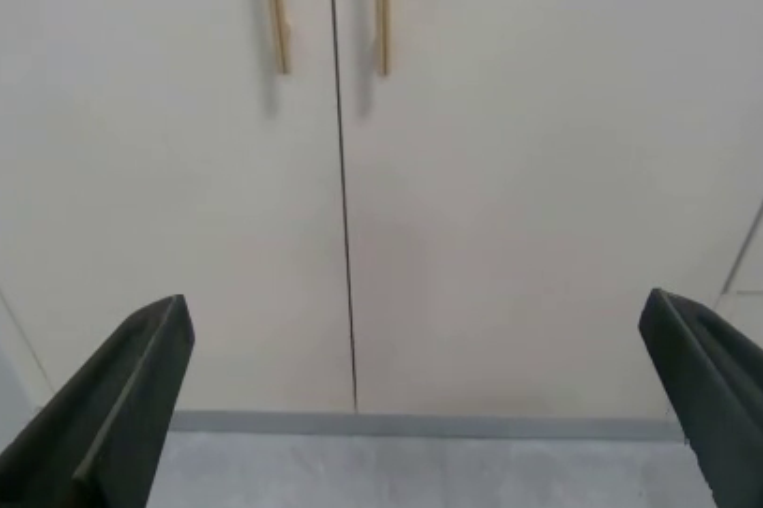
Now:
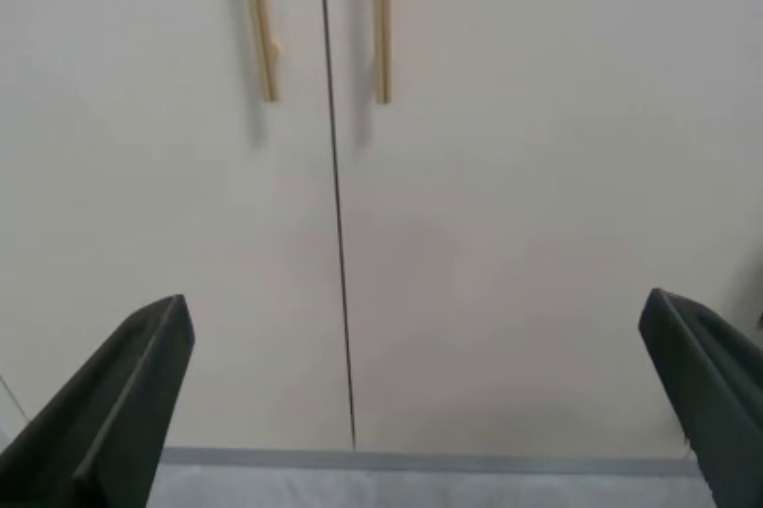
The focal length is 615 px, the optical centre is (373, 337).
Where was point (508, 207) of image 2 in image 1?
[497, 174]
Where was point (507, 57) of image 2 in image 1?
[494, 34]
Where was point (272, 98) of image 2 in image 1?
[285, 71]
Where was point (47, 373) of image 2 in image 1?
[71, 337]
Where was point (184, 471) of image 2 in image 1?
[193, 438]
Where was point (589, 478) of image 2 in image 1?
[578, 444]
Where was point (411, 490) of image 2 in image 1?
[410, 454]
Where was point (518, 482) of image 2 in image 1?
[511, 447]
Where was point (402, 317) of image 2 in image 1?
[400, 281]
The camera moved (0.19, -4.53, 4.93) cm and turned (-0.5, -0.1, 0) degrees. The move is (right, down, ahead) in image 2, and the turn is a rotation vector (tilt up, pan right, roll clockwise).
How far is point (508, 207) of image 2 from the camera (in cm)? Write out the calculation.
In image 1: (497, 174)
Lens distortion: small
With the camera's turn undone = (497, 174) rotated by (0.5, 0.1, 0) degrees = (498, 168)
Shift in y = 168 − 207 = -39 px
Pixels from centre = 168 − 337 = -169 px
Depth = (focal length × move down − pixels from centre × move ahead) / shift = (615 × (-4.53) − (-169) × 4.93) / (-39) = (-2785.95 − (-833.17)) / (-39) = -1952.78 / (-39) = 50.1 cm
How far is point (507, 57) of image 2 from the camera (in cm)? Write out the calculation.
In image 1: (494, 34)
Lens distortion: small
With the camera's turn undone = (494, 34) rotated by (0.5, 0.1, 0) degrees = (496, 27)
Shift in y = 27 − 57 = -30 px
Pixels from centre = 27 − 337 = -310 px
Depth = (focal length × move down − pixels from centre × move ahead) / shift = (615 × (-4.53) − (-310) × 4.93) / (-30) = (-2785.95 − (-1528.3)) / (-30) = -1257.65 / (-30) = 41.9 cm
